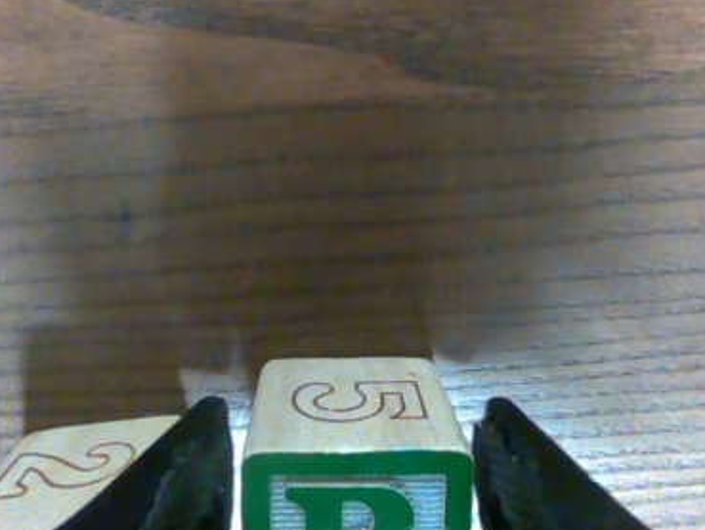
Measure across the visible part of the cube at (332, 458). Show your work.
Real size ≈ 2.9 cm
Endpoints: (243, 458), (470, 458)
Size in pixels = 470 − 243 = 227 px
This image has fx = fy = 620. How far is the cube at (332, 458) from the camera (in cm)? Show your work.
Depth = focal length × real size / size in pixels = 620 × 2.9 / 227 = 7.9 cm
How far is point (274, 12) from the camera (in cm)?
9.8
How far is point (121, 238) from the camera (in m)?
0.103
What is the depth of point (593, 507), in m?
0.064
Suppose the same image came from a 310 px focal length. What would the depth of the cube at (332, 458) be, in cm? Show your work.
Depth = focal length × real size / size in pixels = 310 × 2.9 / 227 = 4.0 cm
